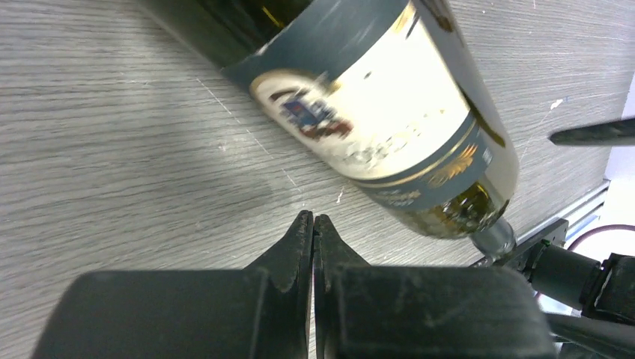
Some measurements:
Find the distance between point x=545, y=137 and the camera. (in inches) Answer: 14.1
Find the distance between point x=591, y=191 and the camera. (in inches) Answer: 20.7
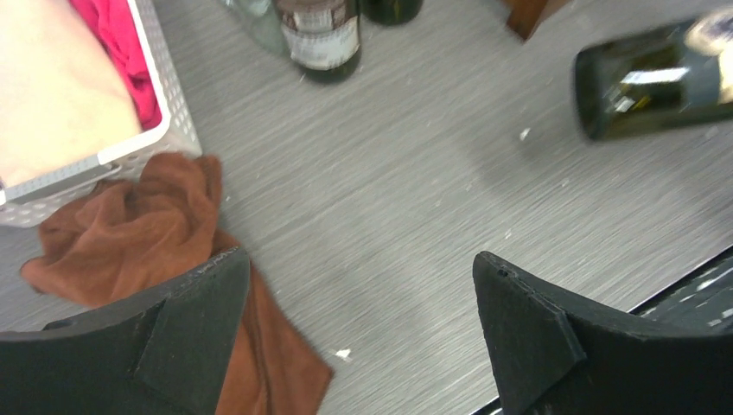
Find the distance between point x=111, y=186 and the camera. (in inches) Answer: 13.1
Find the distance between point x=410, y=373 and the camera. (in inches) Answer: 13.1
